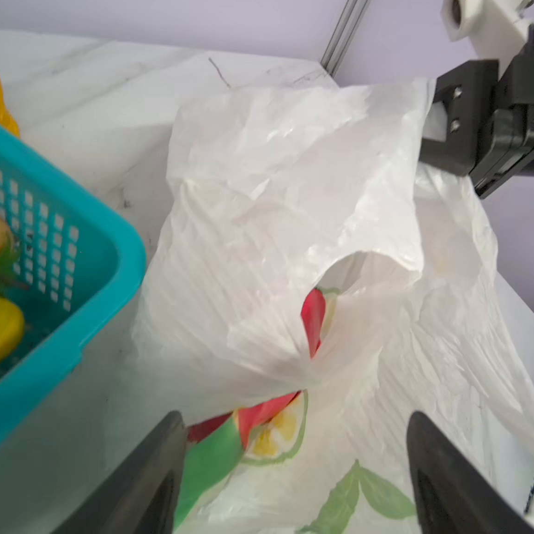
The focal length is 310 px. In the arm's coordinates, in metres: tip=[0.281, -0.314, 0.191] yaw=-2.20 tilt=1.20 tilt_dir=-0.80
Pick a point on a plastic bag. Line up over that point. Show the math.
Plastic bag: pixel (306, 205)
Where the gripper would land: (198, 492)
Offset right in the image ≈ 0.005 m
Offset up in the image ≈ 0.098 m
Image right, in the arm's axes = (cos(yaw), sin(yaw)) = (cos(-2.20), sin(-2.20)) = (-0.589, -0.808)
Image up, in the arm's axes = (-sin(yaw), cos(yaw)) = (0.808, -0.589)
Move = offset right × image right + offset up × image up = 0.005 × (-0.589, -0.808) + 0.098 × (0.808, -0.589) = (0.076, -0.062) m
New position = tip + move = (0.281, -0.314) + (0.076, -0.062) = (0.357, -0.376) m
Length of the move = √(0.076² + (-0.062)²) = 0.098 m
Lined up already (within 0.02 m)? 0.098 ≥ 0.02, so no
